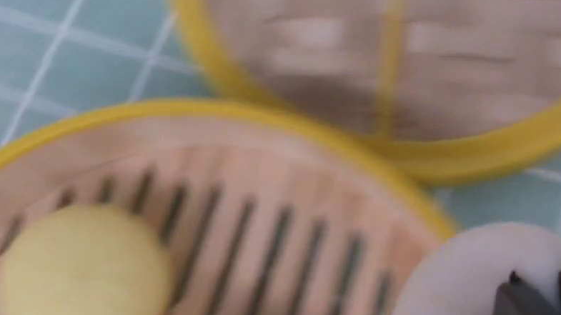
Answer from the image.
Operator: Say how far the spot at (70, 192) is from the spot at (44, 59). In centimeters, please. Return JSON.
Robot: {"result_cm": 12}
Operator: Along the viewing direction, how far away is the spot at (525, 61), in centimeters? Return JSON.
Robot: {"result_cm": 26}
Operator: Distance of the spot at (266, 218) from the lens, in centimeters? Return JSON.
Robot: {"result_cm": 25}
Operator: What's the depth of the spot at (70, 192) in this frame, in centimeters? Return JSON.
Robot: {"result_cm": 26}
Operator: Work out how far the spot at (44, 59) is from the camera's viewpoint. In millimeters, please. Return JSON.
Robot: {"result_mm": 348}
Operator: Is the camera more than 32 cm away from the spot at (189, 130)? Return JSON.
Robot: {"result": false}
